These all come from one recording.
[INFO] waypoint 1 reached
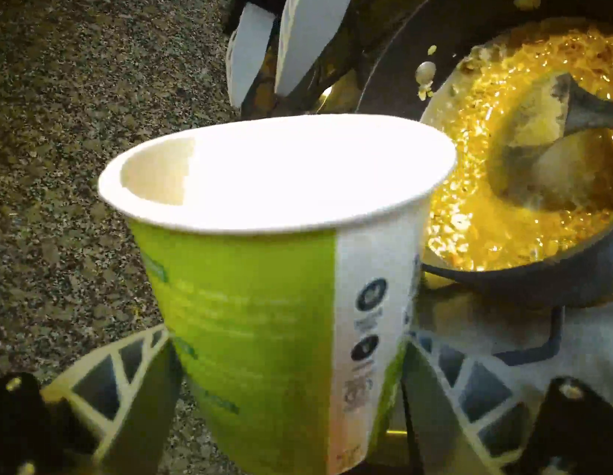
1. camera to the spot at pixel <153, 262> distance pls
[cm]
Around 7.3 cm.
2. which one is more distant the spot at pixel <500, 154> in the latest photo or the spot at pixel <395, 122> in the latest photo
The farther one is the spot at pixel <500, 154> in the latest photo.
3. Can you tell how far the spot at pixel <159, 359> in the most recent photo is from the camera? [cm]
Somewhere near 9.0 cm.
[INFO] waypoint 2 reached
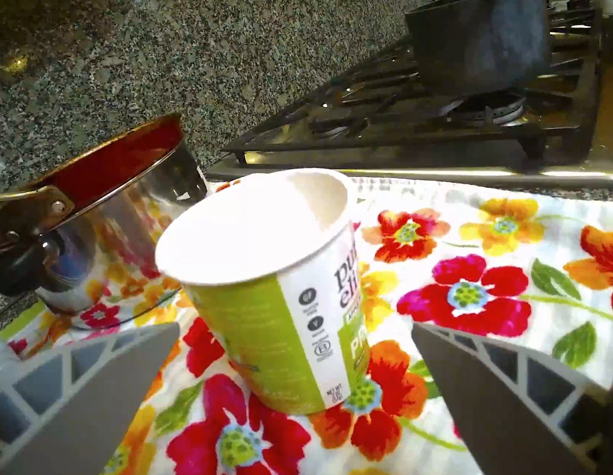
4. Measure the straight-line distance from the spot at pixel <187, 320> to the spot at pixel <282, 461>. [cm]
My estimate is 14.0 cm.
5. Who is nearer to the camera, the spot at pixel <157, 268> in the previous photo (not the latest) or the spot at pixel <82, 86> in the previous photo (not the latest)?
The spot at pixel <157, 268> in the previous photo (not the latest) is in front.
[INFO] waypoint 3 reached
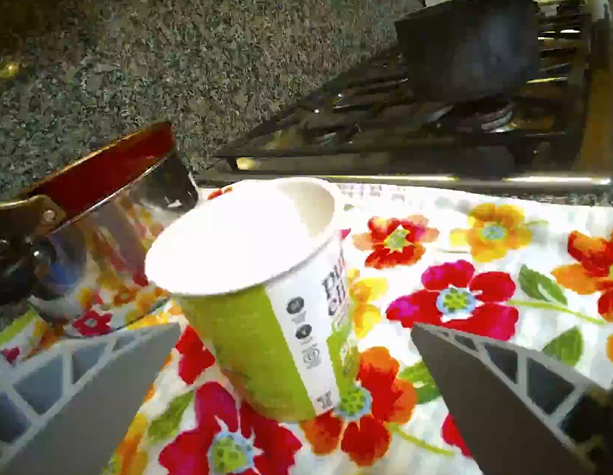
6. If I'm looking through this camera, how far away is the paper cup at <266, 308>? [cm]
Its depth is about 12.2 cm.
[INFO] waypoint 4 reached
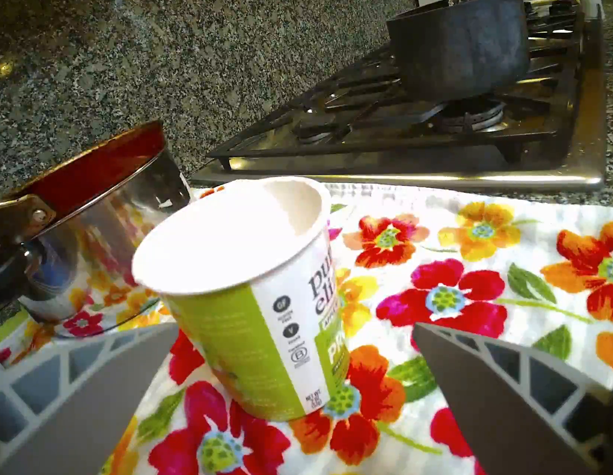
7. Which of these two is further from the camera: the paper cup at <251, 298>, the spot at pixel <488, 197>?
The spot at pixel <488, 197> is the more distant one.
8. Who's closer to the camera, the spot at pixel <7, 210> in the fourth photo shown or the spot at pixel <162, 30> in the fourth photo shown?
The nearer one is the spot at pixel <7, 210> in the fourth photo shown.
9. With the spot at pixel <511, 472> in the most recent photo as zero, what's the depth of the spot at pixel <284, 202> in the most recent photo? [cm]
About 11.5 cm.
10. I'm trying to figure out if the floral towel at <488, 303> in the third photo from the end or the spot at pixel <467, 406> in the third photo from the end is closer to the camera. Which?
The spot at pixel <467, 406> in the third photo from the end is the nearer one.
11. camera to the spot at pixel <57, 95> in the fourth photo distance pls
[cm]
Around 44.3 cm.
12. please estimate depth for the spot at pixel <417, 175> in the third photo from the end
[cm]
I'd estimate 31.6 cm.
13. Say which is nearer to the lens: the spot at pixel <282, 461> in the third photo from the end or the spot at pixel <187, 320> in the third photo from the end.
I'd say the spot at pixel <282, 461> in the third photo from the end.
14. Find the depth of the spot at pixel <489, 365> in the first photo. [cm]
Roughly 8.3 cm.
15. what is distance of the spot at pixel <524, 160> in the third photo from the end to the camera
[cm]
It's about 27.6 cm away.
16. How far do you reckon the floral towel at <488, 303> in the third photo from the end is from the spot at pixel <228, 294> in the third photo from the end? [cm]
About 14.1 cm, straight-line.
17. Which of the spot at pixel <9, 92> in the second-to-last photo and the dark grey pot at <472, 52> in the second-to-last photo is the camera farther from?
The spot at pixel <9, 92> in the second-to-last photo is the farther one.
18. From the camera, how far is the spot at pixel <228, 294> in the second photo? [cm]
Roughly 11.9 cm.
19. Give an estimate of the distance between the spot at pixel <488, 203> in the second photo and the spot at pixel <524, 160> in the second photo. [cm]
I get 6.5 cm.
